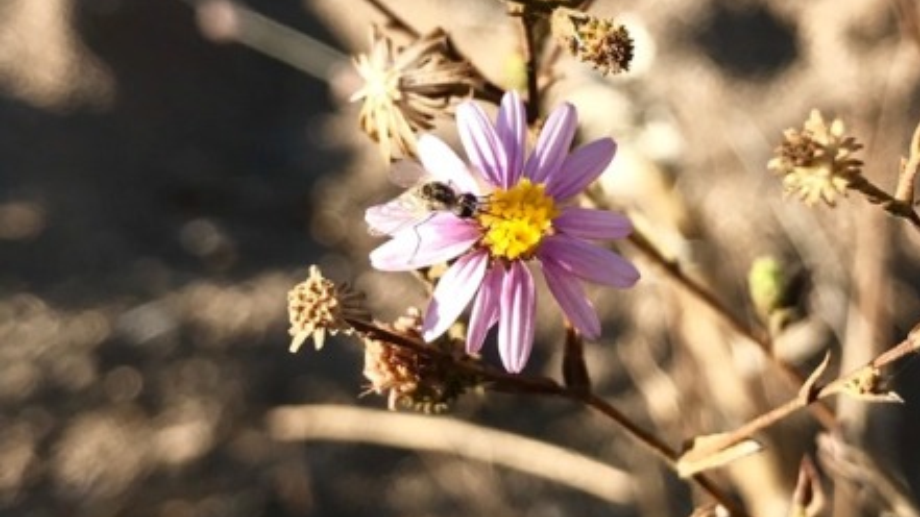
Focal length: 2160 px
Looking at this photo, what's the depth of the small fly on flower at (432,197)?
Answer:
Looks like 17.0 cm.
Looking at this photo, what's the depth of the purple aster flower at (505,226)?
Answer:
Looks like 17.5 cm.
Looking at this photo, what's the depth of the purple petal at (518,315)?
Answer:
Looks like 17.3 cm.
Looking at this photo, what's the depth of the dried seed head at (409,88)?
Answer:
Looks like 17.4 cm.
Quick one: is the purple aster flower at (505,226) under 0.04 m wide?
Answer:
Yes.
